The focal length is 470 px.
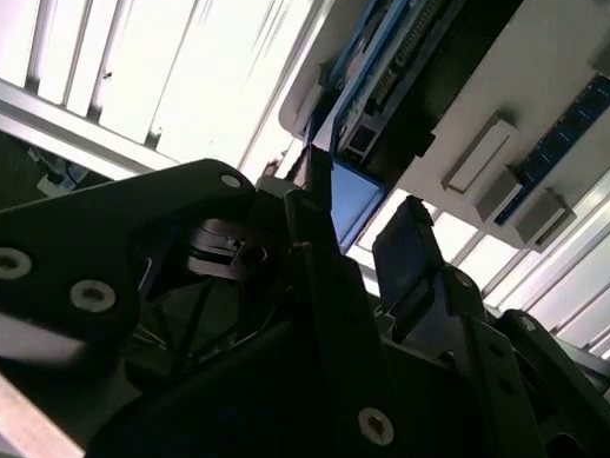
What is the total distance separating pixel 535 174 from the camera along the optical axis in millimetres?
284

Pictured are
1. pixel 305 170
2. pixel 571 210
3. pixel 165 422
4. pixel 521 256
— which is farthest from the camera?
pixel 521 256

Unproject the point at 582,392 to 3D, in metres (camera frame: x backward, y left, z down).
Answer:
(-0.099, -0.061, 0.036)

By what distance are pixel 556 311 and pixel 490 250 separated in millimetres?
91

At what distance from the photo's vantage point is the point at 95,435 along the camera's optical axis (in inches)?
2.37

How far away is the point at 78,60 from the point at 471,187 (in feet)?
0.868

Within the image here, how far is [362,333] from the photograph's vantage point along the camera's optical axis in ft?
0.267

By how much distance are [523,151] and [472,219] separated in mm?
58

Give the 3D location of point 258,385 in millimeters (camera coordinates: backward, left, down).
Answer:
(-73, 7, 24)

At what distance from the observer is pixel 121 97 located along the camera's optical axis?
0.307 metres

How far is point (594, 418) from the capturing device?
9.4cm

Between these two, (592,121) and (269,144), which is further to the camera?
(269,144)

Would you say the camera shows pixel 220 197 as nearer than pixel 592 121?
Yes

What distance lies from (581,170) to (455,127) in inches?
3.75

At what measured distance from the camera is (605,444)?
0.090 m

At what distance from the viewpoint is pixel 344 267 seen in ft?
0.315

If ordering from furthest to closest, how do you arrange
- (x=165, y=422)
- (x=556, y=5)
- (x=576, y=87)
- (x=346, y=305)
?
(x=576, y=87) > (x=556, y=5) > (x=346, y=305) > (x=165, y=422)

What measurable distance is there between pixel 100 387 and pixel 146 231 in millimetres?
29

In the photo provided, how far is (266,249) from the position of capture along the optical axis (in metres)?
0.113

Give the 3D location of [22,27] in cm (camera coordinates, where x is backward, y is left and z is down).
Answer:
(-28.7, 17.0, -12.2)

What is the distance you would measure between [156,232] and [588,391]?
3.89 inches

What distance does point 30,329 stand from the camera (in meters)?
0.063

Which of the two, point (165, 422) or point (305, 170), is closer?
point (165, 422)
